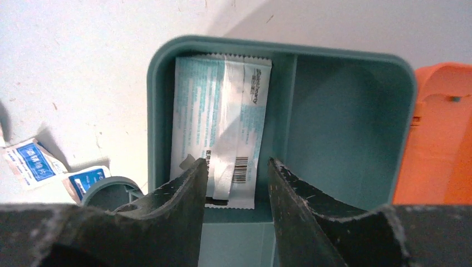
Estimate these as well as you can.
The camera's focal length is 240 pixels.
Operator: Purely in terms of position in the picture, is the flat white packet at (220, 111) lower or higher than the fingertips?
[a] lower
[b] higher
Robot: b
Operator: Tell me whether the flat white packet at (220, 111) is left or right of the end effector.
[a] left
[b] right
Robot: a
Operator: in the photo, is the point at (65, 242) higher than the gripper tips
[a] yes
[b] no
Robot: b
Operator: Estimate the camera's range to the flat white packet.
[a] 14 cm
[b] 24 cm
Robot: a
